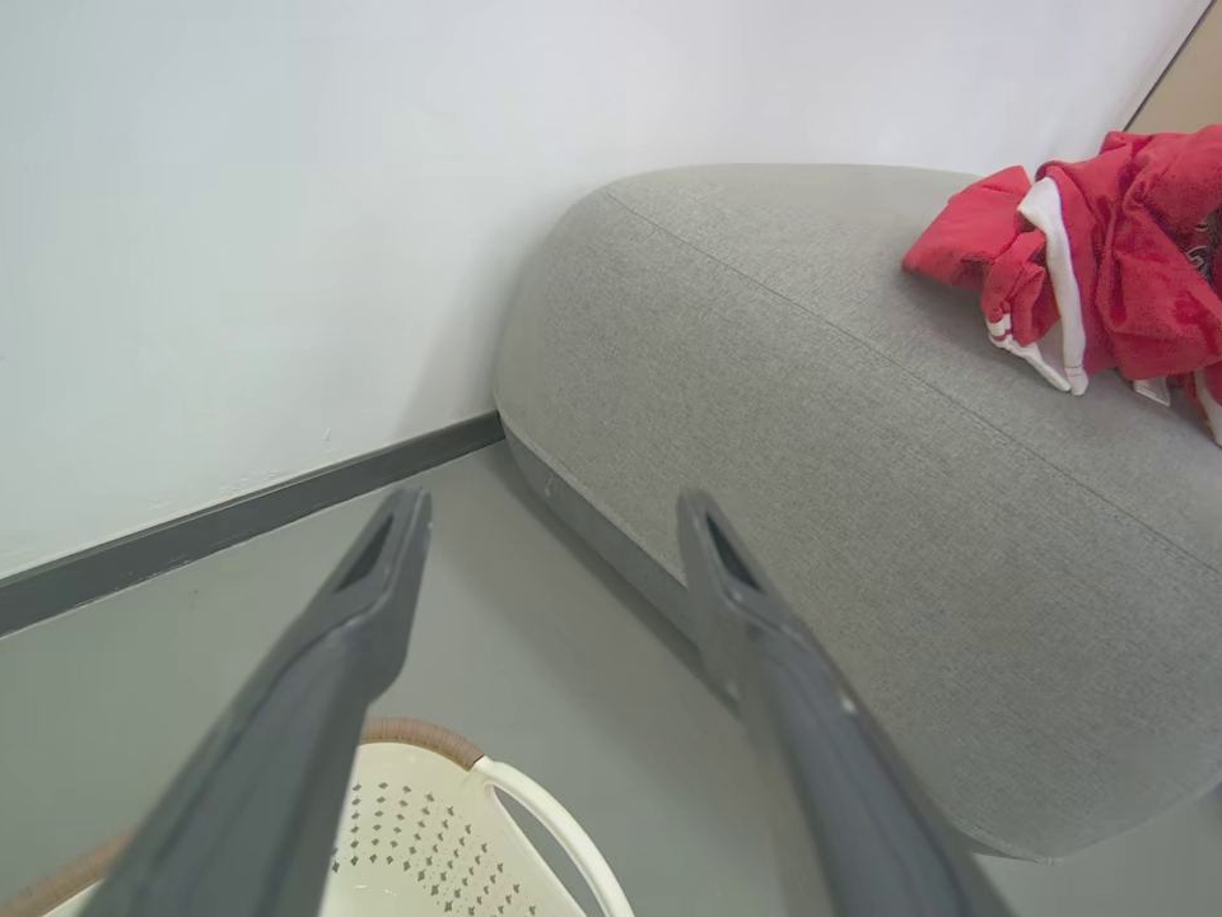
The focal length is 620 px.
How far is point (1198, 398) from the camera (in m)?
0.324
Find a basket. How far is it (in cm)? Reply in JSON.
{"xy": [434, 857], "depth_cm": 34.3}
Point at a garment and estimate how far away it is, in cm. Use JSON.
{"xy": [1130, 259], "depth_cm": 30.5}
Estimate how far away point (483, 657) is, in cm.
51.8
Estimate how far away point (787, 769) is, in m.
0.075
